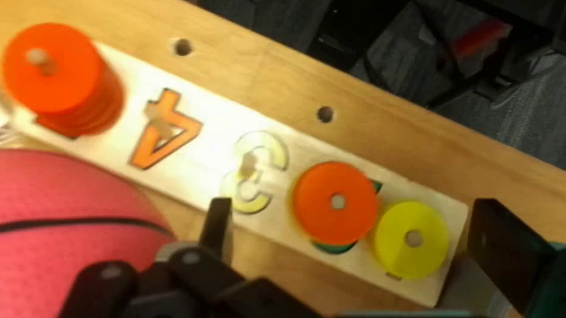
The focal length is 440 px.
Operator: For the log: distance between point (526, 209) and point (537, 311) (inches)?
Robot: 6.5 inches
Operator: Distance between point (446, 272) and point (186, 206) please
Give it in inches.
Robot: 5.1 inches
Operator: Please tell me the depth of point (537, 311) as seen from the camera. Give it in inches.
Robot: 3.6 inches
